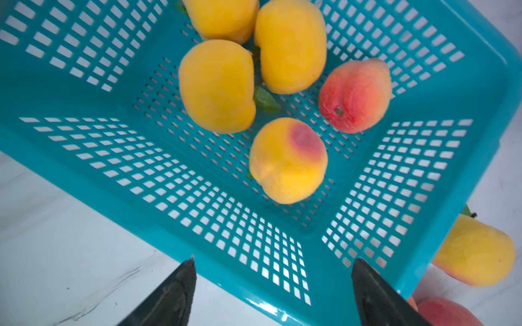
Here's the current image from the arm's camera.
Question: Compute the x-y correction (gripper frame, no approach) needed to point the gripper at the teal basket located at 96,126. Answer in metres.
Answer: 0.159m left / 0.041m up

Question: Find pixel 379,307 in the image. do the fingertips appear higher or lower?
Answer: higher

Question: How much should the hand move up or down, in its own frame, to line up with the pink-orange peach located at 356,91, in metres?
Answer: 0.068m up

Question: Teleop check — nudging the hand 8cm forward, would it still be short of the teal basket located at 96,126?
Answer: yep

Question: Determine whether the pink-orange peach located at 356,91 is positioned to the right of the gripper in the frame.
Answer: yep

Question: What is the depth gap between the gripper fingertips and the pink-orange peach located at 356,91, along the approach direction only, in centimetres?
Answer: approximately 11.3cm

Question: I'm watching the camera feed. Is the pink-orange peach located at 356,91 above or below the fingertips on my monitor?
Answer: above

